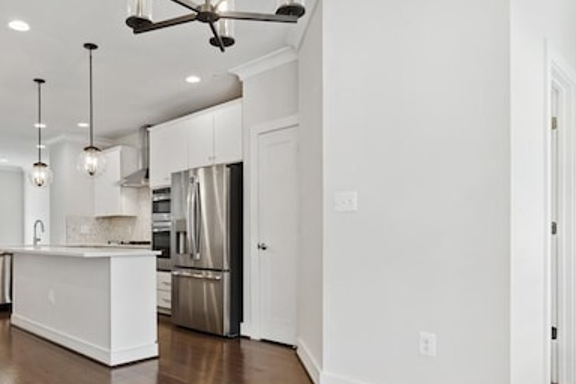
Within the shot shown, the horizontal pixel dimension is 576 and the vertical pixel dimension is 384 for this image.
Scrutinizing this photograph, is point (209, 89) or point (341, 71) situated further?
point (209, 89)

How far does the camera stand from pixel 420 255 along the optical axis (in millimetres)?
2631

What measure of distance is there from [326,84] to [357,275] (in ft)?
4.12

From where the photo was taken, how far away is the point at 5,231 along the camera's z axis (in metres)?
9.75

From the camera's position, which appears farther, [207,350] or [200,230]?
[200,230]

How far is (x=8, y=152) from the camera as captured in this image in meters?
8.30

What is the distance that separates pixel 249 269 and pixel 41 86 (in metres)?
3.19

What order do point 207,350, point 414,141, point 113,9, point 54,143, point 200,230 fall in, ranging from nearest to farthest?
point 414,141
point 113,9
point 207,350
point 200,230
point 54,143

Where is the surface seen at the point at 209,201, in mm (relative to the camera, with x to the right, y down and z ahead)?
(-858, 108, 4754)

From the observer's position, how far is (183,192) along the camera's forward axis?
506 centimetres

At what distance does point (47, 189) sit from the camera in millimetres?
9299

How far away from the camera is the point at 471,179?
2.51m

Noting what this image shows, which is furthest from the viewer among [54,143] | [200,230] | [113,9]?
[54,143]

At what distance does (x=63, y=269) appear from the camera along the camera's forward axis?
390 centimetres

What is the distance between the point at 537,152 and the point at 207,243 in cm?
304

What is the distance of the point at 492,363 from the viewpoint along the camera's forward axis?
239cm

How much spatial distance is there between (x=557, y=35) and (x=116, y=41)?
3.26 meters

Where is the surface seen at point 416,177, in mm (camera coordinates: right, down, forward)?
(690, -71, 2683)

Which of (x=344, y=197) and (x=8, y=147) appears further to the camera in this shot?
(x=8, y=147)

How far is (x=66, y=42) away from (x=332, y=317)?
3.22 metres

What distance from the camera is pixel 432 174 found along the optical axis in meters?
2.63

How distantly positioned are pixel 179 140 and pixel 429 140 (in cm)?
357

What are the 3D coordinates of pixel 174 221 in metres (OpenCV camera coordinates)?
(-1.33, 0.34, 5.11)
